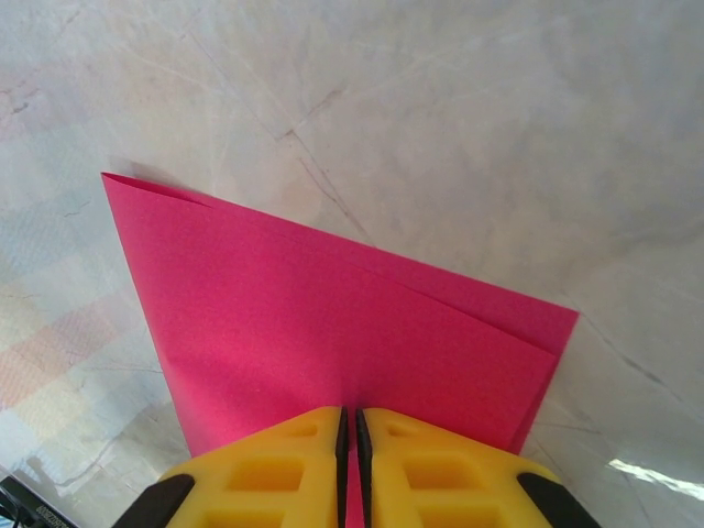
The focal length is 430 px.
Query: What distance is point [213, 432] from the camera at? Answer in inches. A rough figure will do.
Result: 5
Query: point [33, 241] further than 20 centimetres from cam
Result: no
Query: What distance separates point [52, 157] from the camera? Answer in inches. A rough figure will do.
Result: 4
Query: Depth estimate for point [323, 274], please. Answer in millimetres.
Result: 76
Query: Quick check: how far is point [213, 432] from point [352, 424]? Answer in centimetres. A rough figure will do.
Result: 6
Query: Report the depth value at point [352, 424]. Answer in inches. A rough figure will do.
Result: 4
